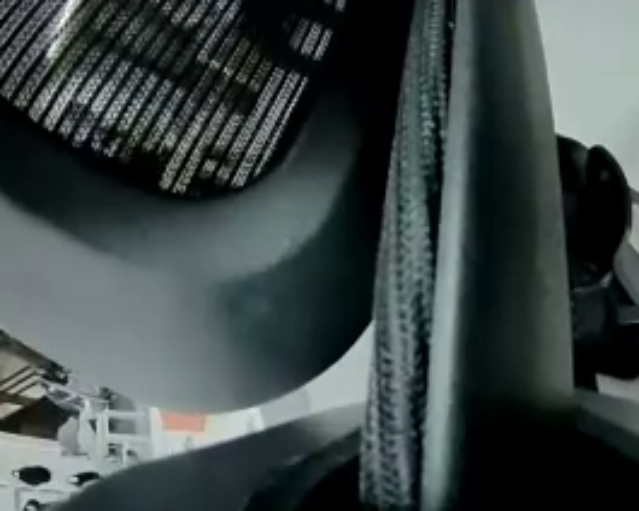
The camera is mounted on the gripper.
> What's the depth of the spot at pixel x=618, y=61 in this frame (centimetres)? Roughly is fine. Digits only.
81
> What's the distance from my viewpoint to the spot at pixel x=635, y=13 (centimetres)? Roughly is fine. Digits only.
74
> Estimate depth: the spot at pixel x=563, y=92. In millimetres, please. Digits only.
995
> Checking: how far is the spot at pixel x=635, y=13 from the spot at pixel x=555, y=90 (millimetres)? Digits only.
422
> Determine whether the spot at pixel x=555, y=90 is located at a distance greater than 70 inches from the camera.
No
